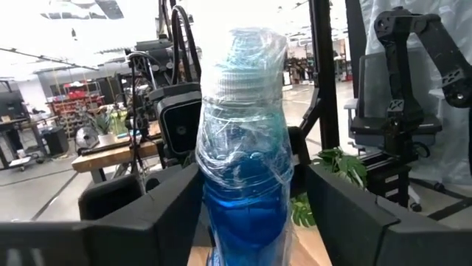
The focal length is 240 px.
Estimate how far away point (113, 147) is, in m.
1.576
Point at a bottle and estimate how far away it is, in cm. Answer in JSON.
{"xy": [243, 152], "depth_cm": 9.1}
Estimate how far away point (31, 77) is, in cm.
419.6
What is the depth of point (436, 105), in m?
1.810
